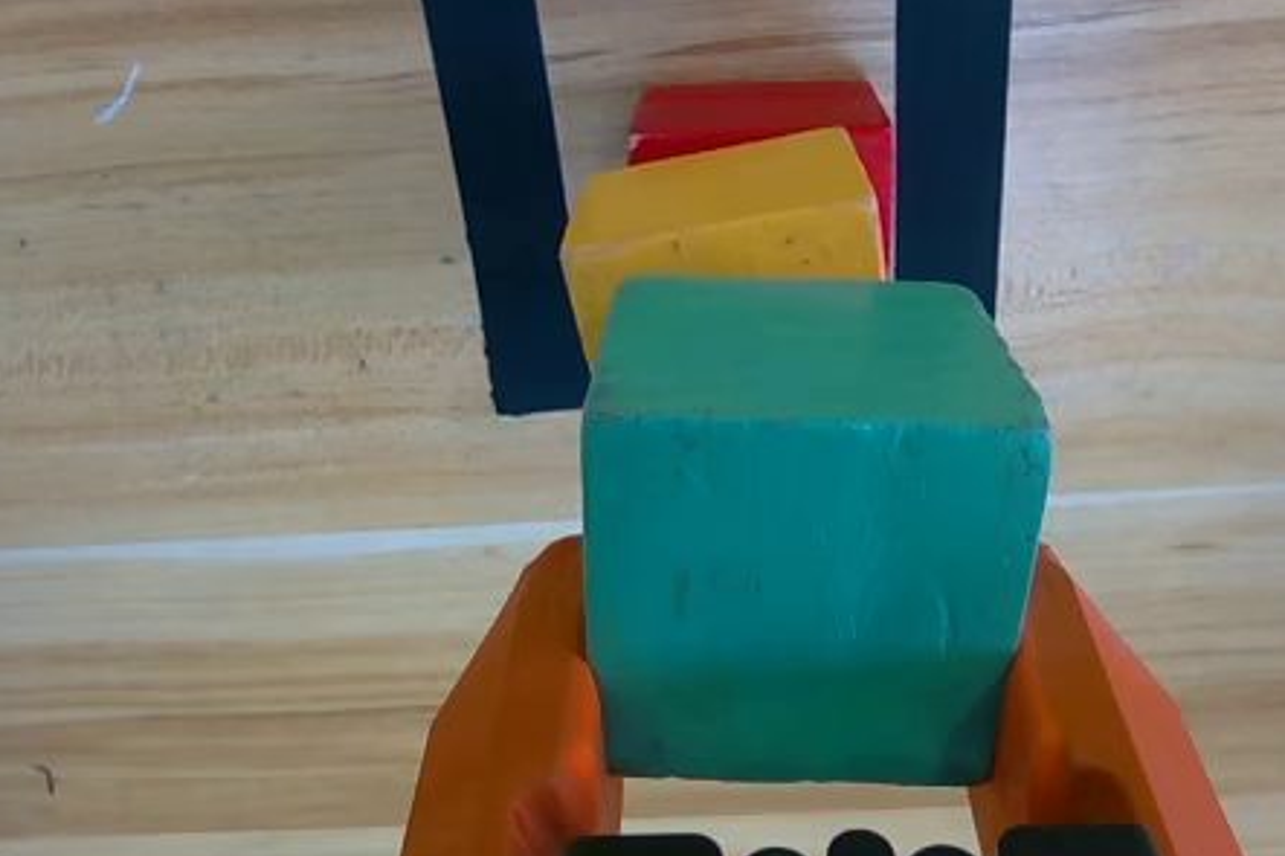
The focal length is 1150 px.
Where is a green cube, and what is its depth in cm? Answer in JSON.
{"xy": [816, 532], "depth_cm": 10.1}
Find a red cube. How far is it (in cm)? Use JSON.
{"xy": [770, 108], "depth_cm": 18.6}
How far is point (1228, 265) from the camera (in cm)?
21.8
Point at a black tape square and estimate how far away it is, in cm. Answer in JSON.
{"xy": [459, 120], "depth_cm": 20.8}
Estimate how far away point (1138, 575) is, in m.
0.255
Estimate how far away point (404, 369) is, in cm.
23.4
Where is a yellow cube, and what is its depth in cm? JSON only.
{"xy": [735, 239], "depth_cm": 13.8}
